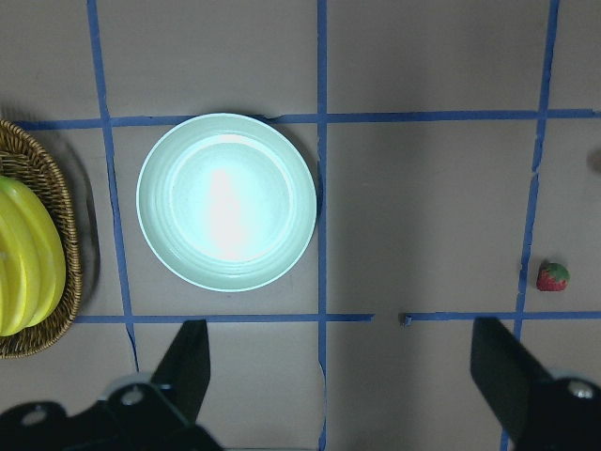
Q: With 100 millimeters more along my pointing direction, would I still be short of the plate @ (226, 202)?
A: yes
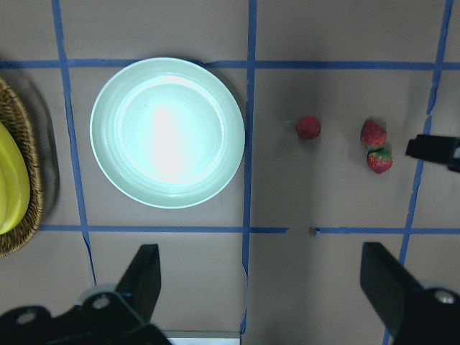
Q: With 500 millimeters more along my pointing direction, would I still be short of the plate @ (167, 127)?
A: no
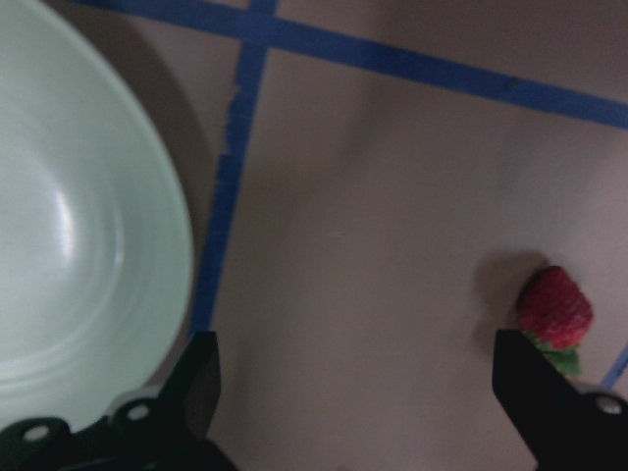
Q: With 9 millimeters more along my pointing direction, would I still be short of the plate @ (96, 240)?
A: yes
